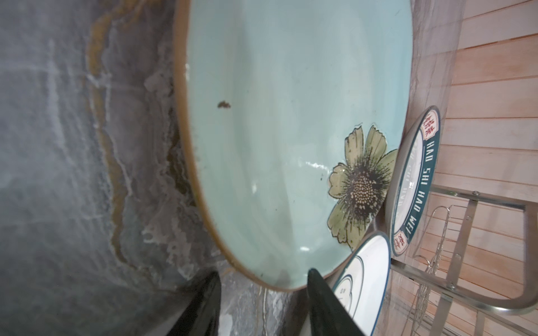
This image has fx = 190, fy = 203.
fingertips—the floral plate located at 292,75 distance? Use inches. ~4 in
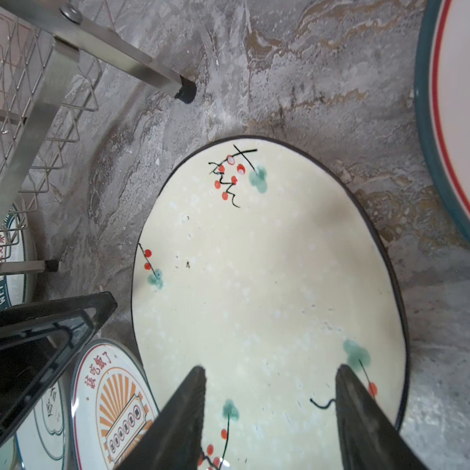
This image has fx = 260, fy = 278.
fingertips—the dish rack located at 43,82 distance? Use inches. ~8 in
